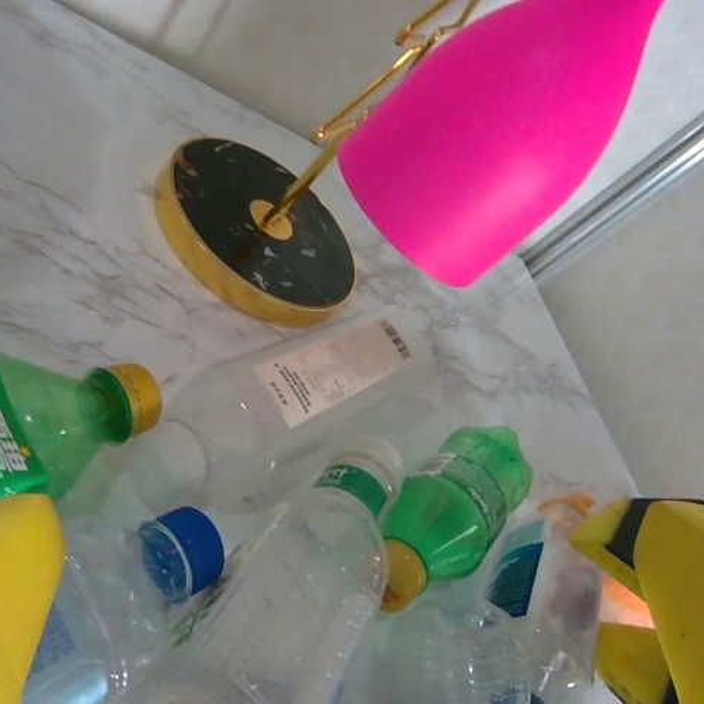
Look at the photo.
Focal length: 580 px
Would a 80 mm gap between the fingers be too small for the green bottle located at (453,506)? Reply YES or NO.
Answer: NO
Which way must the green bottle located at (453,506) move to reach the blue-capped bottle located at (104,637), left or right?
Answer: Left
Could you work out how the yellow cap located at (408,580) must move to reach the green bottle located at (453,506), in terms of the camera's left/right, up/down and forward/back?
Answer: Right by 27 mm, up by 27 mm, forward by 30 mm
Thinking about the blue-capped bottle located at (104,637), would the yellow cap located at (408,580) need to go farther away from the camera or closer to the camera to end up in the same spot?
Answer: Closer
